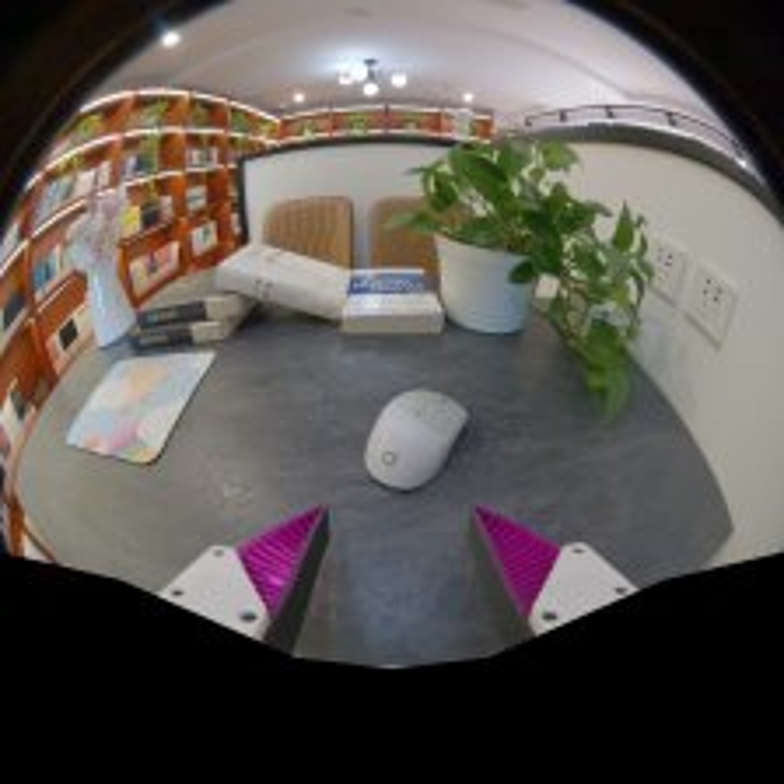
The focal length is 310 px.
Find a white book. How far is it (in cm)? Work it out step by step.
Pixel: (379, 299)
Endpoints: (348, 301), (439, 301)
Size in the image = 439 - 348 = 91 px
True size ≈ 13.6 cm
Depth = focal length · true size / size in the image = 310 · 13.6 / 91 = 46.3 cm
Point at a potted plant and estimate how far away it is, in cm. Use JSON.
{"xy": [498, 218], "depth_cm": 28.2}
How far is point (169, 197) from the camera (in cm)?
153.6
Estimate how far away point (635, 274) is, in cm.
25.6
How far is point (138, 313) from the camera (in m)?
0.39
